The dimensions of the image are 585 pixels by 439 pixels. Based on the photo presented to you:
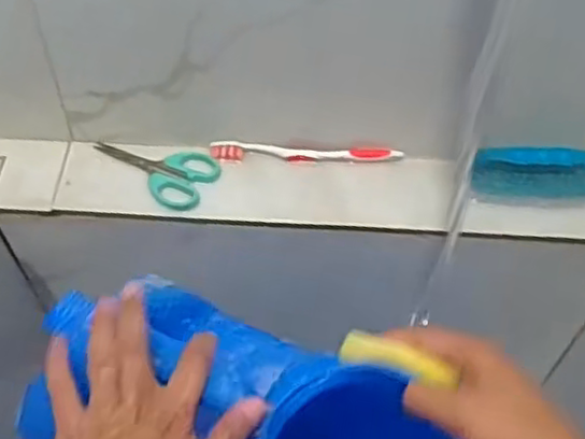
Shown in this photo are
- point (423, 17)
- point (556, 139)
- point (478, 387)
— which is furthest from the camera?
point (556, 139)

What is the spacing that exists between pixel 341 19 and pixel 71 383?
0.333 meters

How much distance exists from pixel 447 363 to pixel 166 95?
1.186 ft

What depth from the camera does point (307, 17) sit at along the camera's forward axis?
563mm

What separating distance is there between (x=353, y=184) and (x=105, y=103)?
0.237 metres

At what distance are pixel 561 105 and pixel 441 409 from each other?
33.2 centimetres

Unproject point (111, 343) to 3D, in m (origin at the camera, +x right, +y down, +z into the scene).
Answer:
(-0.106, 0.073, 0.424)

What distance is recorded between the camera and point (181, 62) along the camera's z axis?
23.77 inches

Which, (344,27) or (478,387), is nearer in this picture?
(478,387)

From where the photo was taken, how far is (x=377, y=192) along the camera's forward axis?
646mm

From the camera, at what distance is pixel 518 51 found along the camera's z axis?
0.570 meters

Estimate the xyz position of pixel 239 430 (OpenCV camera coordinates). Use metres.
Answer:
(-0.031, 0.123, 0.422)

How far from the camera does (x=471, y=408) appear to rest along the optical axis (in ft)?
1.260

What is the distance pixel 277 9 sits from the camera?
0.561 meters

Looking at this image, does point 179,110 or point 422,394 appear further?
point 179,110

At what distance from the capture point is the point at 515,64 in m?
0.576

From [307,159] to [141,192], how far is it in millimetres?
155

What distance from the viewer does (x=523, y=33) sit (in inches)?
22.06

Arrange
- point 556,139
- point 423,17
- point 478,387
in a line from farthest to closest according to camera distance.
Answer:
1. point 556,139
2. point 423,17
3. point 478,387

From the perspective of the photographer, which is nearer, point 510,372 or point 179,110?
point 510,372

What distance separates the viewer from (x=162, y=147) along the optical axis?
68.6 centimetres

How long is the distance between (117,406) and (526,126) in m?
0.408

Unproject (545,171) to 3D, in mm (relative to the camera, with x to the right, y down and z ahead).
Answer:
(224, -42, 635)
